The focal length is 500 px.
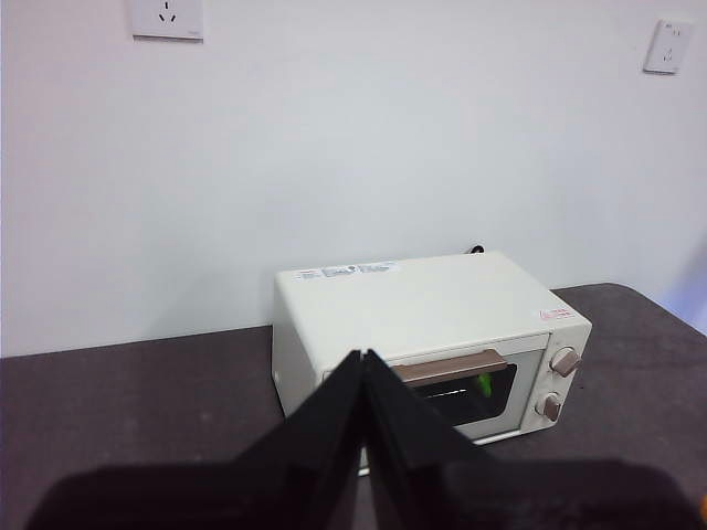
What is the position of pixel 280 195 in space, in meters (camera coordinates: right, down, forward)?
(-0.132, -0.114, 0.812)

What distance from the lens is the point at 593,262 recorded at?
1.15m

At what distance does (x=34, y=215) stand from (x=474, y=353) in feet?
2.04

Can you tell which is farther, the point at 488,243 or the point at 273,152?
the point at 488,243

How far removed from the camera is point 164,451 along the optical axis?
2.119 ft

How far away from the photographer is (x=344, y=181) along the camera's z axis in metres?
0.84

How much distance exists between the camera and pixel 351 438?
0.10 m

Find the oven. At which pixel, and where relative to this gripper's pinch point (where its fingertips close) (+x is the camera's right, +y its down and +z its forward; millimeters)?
(430, 305), offset (85, 20, 507)

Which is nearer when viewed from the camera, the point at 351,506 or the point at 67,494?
the point at 67,494

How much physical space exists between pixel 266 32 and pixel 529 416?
0.64 metres

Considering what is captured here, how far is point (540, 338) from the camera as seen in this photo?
0.60 m

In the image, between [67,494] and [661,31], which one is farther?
[661,31]

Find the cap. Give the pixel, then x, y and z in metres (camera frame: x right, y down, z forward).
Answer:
(484,383), at (0.153, 0.147, 0.625)

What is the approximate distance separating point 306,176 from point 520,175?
1.386 feet

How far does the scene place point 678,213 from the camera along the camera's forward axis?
3.853ft

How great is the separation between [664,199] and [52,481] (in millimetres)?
1245

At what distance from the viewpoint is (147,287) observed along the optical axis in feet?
2.65

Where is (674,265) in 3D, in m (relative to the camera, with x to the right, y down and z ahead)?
(0.783, -0.001, 1.263)

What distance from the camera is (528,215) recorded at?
101.8 cm
